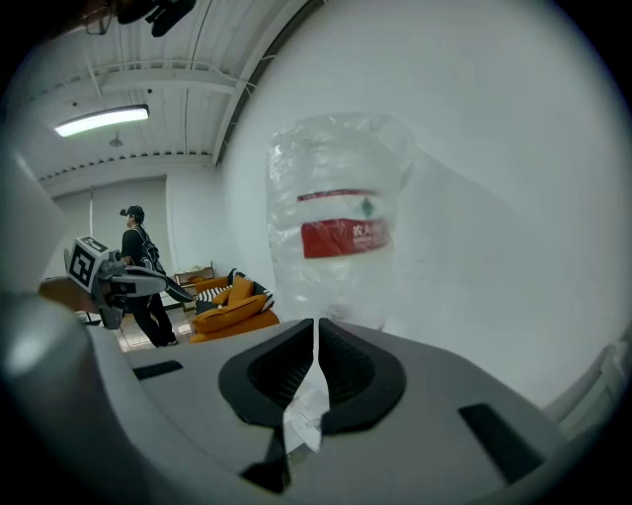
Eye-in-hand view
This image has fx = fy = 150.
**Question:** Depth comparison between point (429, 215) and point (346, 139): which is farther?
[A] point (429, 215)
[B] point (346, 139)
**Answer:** [A] point (429, 215)

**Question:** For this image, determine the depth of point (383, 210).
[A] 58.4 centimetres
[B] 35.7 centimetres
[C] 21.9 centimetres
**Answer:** [C] 21.9 centimetres

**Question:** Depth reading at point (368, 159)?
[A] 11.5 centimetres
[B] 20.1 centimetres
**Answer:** [B] 20.1 centimetres

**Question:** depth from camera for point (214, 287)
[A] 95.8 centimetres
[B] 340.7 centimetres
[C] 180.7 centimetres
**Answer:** [C] 180.7 centimetres

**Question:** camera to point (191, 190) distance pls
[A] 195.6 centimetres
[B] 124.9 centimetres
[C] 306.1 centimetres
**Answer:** [A] 195.6 centimetres

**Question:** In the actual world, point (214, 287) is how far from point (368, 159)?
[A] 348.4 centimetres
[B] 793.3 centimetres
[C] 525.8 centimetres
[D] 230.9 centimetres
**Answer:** [D] 230.9 centimetres

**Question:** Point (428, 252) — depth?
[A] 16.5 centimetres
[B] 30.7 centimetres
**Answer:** [B] 30.7 centimetres

